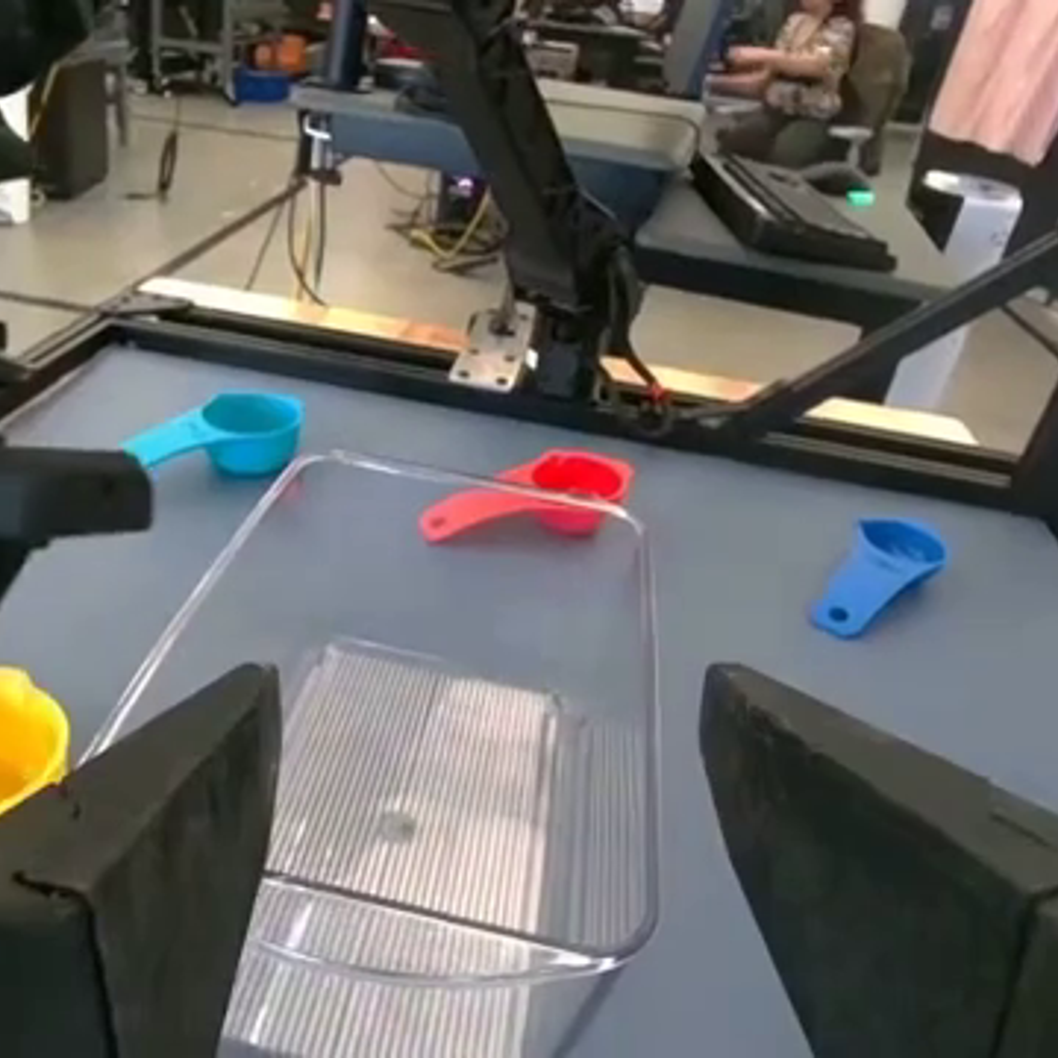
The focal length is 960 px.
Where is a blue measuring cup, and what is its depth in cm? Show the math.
Position in the image: (245, 424)
Edges: (155, 428), (299, 439)
Size in the image = √((299 - 155)² + (439 - 428)²) = 144 px
Real size ≈ 9.0 cm
Depth = focal length · real size / size in the image = 960 · 9.0 / 144 = 60.0 cm
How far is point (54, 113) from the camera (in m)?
4.33
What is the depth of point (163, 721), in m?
0.09
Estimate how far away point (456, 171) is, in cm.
113.2
